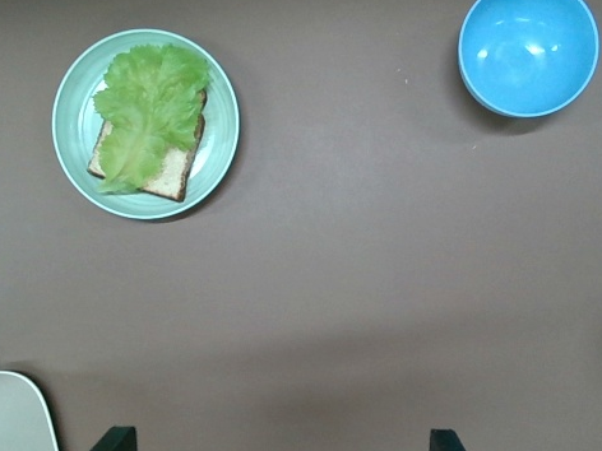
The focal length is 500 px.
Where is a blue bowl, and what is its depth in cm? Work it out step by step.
Location: (529, 35)
Endpoints: (458, 46), (598, 46)
Apparent span = 598 - 458 = 140 px
Real span ~ 13.1 cm
Distance = focal length * real span / apparent span = 500 * 13.1 / 140 = 46.8 cm
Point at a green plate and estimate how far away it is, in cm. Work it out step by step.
Location: (75, 121)
Endpoints: (145, 29), (145, 218)
Apparent span = 218 - 29 = 189 px
Real span ~ 20.1 cm
Distance = focal length * real span / apparent span = 500 * 20.1 / 189 = 53.2 cm
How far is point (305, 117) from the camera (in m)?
0.53
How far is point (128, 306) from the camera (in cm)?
54.8
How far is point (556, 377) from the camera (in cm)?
53.1
